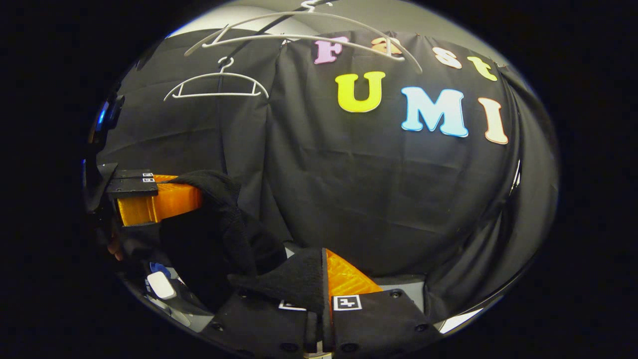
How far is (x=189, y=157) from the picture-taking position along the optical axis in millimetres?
727

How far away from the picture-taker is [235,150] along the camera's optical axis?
95.9 cm

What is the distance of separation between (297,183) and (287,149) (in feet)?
0.902

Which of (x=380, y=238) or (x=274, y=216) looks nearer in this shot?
(x=380, y=238)

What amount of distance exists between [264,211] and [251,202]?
16.4 cm

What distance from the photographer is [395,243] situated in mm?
783

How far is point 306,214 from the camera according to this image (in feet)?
3.549

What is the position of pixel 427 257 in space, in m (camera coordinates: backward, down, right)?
(-0.698, 0.504, 0.645)

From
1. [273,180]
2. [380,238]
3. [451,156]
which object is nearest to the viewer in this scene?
[451,156]

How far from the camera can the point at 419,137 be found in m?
0.620

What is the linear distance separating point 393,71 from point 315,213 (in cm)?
111.4

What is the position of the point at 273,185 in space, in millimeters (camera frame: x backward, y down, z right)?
(-1181, 20, -358)

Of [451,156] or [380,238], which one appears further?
[380,238]

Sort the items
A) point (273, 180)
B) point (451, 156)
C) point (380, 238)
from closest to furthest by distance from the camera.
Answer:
point (451, 156) < point (380, 238) < point (273, 180)

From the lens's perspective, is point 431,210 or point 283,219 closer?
point 431,210

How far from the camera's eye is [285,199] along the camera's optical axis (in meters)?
1.155

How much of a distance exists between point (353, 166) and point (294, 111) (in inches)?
21.65

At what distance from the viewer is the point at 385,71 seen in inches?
23.91

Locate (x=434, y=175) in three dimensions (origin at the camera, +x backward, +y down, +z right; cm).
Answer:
(-61.1, -4.4, 54.2)

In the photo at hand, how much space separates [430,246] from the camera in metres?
0.673

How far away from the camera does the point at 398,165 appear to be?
70.5cm

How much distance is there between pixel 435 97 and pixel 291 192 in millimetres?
1119

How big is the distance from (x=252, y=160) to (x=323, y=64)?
928 mm
